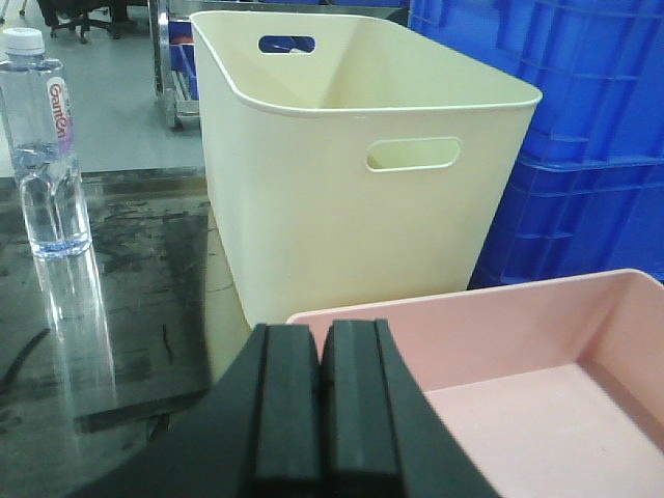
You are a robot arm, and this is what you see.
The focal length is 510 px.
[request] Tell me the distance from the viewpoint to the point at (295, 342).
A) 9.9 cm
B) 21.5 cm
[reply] A)
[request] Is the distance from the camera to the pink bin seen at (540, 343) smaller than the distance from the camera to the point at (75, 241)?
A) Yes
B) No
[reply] A)
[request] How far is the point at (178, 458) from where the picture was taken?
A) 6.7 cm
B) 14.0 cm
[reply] A)
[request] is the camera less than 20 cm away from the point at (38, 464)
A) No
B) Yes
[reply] A)
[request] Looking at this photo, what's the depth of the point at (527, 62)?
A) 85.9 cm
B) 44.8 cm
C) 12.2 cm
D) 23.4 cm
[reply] B)
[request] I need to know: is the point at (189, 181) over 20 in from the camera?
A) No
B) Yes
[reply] B)
